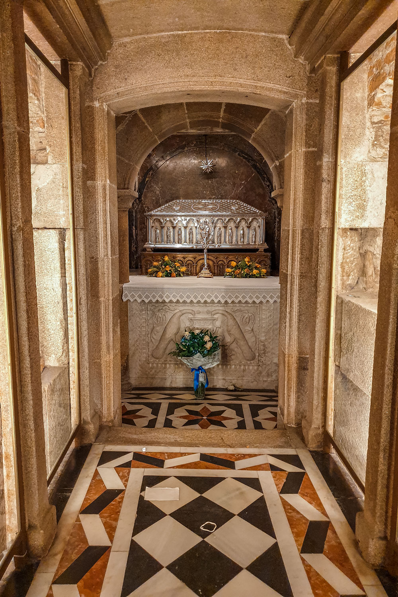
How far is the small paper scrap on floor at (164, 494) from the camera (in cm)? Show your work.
Edges: (144, 493), (179, 494)
Physical span ≈ 20.4 cm
Span in pixels = √((179 − 144)² + (494 − 493)²) = 35 px
Focal length ≈ 400 px
Depth = focal length × physical span / span in pixels = 400 × 20.4 / 35 = 233.1 cm
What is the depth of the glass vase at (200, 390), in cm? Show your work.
Edges: (200, 382), (199, 399)
Physical span ≈ 21.2 cm
Span in pixels = √((200 − 199)² + (399 − 382)²) = 17 px
Depth = focal length × physical span / span in pixels = 400 × 21.2 / 17 = 498.8 cm
